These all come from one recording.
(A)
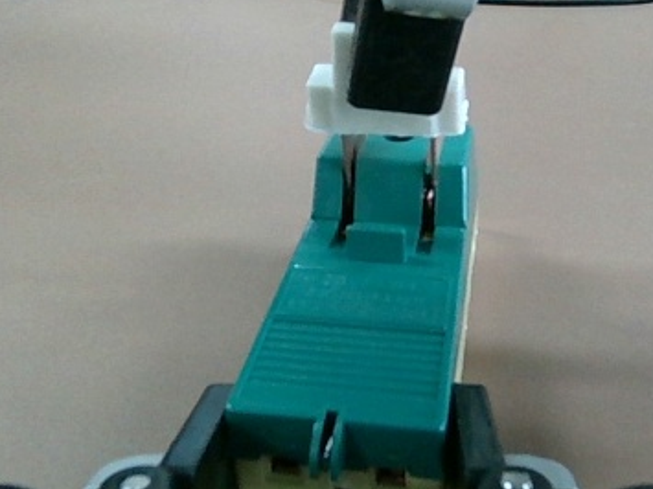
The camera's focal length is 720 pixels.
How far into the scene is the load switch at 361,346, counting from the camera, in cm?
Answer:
15.2 centimetres
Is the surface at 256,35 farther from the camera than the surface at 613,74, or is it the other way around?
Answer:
the surface at 256,35
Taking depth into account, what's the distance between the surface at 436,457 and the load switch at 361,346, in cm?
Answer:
2.9 centimetres
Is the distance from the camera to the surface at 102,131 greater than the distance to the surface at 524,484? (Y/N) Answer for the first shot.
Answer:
Y
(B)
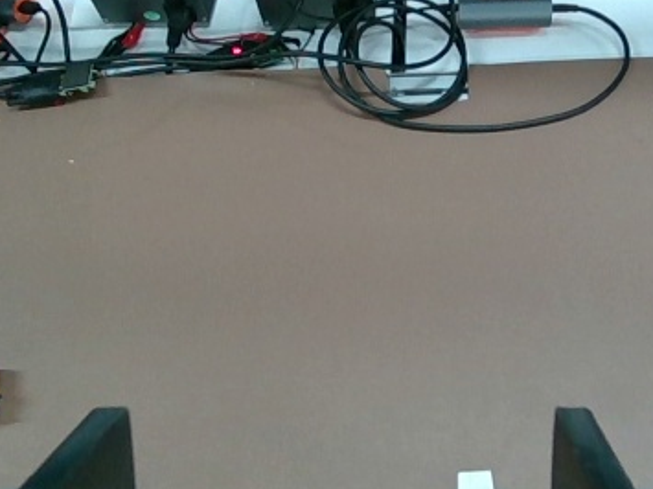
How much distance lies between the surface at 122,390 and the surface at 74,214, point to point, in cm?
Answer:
18.0 centimetres
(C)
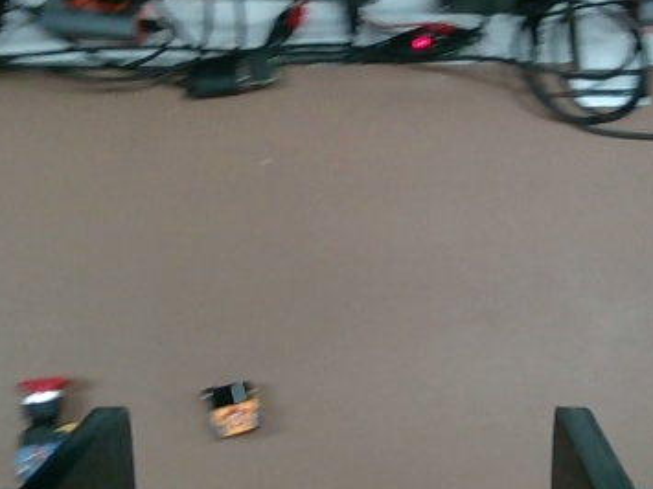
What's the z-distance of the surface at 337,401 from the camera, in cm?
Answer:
63.5 centimetres
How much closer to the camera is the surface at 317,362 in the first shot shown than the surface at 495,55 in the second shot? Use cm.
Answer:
53.6 centimetres
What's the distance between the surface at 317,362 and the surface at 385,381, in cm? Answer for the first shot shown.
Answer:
1.5 centimetres
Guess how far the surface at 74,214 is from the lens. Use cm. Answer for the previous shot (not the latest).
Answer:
68.2 centimetres
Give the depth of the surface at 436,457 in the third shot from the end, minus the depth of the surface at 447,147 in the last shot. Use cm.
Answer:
-54.2 centimetres
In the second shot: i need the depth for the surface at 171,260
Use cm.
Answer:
64.4 centimetres
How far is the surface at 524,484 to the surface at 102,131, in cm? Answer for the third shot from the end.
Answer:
27.4 centimetres
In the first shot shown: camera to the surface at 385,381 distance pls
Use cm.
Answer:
14.3 centimetres
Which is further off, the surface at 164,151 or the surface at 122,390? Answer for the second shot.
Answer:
the surface at 164,151
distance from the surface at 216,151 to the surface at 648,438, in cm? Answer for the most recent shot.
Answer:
47.2 centimetres
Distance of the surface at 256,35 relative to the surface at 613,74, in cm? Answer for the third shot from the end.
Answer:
22.5 centimetres
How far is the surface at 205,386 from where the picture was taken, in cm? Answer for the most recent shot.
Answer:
64.3 centimetres
